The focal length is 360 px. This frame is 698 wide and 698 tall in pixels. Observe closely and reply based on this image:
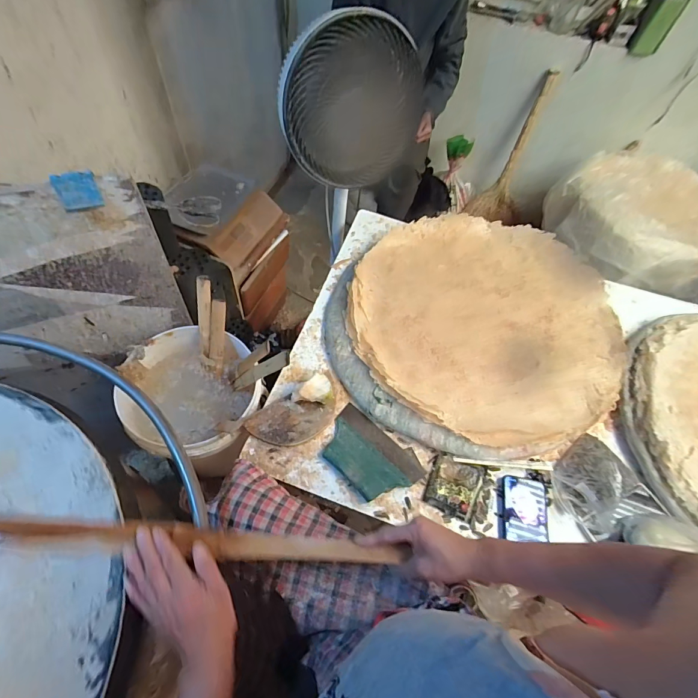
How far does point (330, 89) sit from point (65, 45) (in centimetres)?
72.9

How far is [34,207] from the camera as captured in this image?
60.2 centimetres

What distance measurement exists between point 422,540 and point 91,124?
1319mm

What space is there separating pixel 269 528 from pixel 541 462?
1.743ft

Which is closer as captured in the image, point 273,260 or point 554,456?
point 554,456

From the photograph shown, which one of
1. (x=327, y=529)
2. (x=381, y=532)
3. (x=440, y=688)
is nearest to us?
(x=440, y=688)

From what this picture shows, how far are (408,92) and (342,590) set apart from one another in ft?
2.941

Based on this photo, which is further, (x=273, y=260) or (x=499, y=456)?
(x=273, y=260)

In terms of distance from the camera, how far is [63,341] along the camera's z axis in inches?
32.08

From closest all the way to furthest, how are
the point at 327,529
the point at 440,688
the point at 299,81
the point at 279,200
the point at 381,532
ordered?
the point at 440,688 < the point at 381,532 < the point at 327,529 < the point at 299,81 < the point at 279,200

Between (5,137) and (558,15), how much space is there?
1981 millimetres

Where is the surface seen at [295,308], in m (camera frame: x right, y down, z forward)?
(-0.264, -0.183, 1.717)

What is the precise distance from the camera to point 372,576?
0.484 meters

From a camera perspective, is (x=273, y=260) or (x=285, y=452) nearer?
(x=285, y=452)

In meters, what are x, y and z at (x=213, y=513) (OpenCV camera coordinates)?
(-0.208, 0.251, 0.523)

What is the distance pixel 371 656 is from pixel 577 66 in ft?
7.014

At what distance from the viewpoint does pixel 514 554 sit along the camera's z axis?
0.429 metres

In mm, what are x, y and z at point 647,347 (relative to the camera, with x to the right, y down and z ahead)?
(659, 3, 847)

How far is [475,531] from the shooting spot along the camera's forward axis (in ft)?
2.097

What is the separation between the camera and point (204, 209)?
2.792ft

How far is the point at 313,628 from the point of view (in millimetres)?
452

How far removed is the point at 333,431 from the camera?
711 mm

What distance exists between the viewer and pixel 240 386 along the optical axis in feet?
2.521
